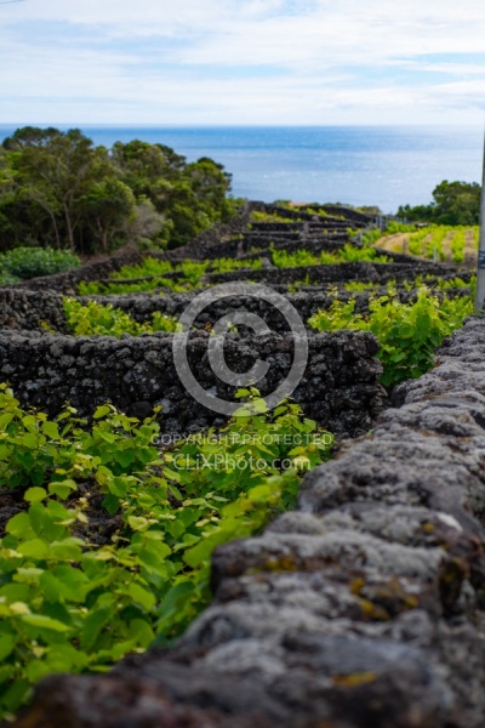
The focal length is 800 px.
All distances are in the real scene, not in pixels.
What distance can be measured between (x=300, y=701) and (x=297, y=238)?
3755 centimetres

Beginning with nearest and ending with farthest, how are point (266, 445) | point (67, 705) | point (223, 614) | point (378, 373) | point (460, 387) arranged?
1. point (67, 705)
2. point (223, 614)
3. point (460, 387)
4. point (266, 445)
5. point (378, 373)

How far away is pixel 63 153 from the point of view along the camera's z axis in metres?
42.2

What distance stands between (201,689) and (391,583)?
750 millimetres

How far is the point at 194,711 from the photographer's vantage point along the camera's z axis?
1637 millimetres

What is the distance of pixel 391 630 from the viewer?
6.64 ft

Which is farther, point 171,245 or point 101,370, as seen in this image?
point 171,245

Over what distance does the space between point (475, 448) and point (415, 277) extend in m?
20.7

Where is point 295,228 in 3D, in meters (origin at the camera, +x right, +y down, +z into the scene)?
(2.90, -7.43, 43.91)

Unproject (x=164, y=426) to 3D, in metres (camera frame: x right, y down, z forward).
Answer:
(-0.84, 0.67, 8.60)

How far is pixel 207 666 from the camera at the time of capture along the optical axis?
6.12 feet

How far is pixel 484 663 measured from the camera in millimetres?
2143

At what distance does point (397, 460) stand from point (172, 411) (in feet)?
18.5

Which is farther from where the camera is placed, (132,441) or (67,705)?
(132,441)

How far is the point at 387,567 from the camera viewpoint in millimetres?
2361

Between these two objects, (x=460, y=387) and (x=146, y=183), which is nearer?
(x=460, y=387)

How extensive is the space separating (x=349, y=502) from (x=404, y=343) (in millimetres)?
6197

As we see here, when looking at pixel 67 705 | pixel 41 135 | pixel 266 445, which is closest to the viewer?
pixel 67 705

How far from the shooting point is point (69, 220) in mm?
41094

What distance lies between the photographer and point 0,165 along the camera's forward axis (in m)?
49.0

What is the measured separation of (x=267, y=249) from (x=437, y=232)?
621 inches

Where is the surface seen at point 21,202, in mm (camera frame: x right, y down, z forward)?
(-11564, -8459, 41750)

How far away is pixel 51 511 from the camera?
396 cm
